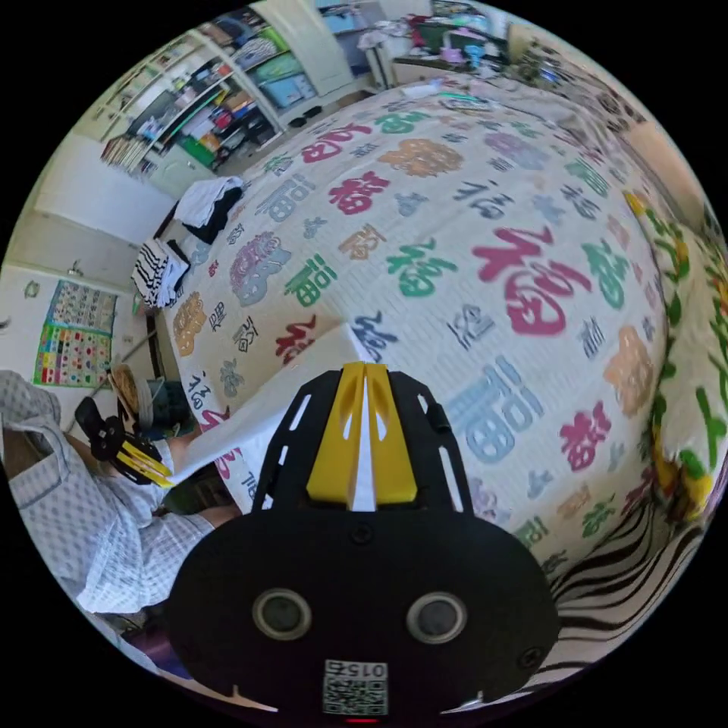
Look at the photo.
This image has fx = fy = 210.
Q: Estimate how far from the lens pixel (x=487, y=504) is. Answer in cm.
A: 27.2cm
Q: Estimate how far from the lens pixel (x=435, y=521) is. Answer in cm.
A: 4.6cm
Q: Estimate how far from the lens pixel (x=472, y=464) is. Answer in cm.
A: 28.2cm
